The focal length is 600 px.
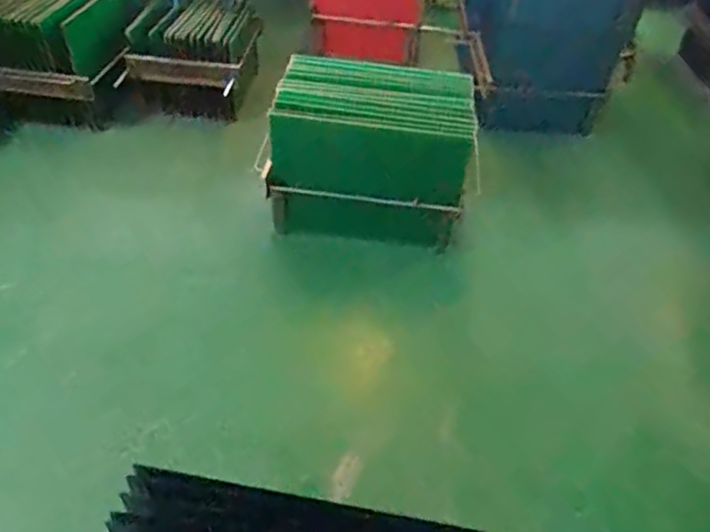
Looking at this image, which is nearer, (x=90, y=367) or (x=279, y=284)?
(x=90, y=367)

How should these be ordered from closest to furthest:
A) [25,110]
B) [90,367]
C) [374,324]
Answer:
[90,367] → [374,324] → [25,110]

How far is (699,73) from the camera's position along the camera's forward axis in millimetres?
2391

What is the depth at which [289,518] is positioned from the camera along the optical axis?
35.15 inches

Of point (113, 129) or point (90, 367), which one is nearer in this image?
point (90, 367)

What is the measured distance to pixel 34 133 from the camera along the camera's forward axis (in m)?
2.11

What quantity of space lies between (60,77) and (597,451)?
2176 millimetres

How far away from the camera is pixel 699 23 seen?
2334mm

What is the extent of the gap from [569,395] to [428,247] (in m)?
0.67

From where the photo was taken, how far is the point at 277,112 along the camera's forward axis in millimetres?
1748

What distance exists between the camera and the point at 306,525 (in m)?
0.89

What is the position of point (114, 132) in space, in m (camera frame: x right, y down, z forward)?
(-0.888, -0.494, 2.223)

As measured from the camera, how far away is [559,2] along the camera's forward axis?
8.285 feet

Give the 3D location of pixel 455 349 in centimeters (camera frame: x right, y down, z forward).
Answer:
(32.4, 26.8, 193.5)

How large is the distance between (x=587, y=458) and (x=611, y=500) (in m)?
0.13

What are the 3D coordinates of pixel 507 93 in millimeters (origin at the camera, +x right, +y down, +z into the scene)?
(672, -763, 2655)

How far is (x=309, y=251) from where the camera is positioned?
1934 mm

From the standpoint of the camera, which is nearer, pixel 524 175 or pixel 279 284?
pixel 279 284

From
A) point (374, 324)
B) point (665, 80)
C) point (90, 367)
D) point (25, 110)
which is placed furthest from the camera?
point (665, 80)

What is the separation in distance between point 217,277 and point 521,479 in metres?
1.10

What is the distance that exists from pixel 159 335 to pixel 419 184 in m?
0.89

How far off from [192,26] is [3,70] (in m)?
0.66

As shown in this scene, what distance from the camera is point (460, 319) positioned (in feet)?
6.49
